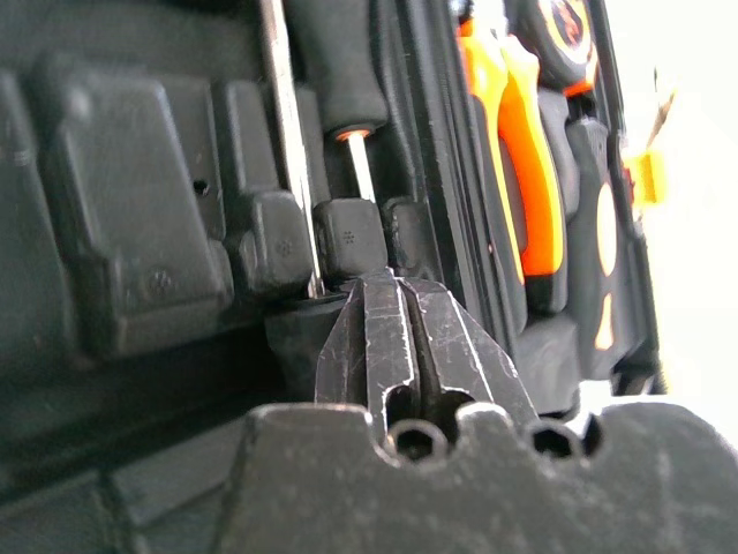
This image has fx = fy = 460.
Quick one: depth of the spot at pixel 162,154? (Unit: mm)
70 millimetres
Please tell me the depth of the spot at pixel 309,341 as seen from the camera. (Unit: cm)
8.7 centimetres
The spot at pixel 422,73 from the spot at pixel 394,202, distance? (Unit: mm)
33 millimetres
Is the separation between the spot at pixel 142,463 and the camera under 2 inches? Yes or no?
No
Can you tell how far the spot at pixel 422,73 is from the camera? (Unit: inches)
4.3 inches
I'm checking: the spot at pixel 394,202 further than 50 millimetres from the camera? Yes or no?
Yes
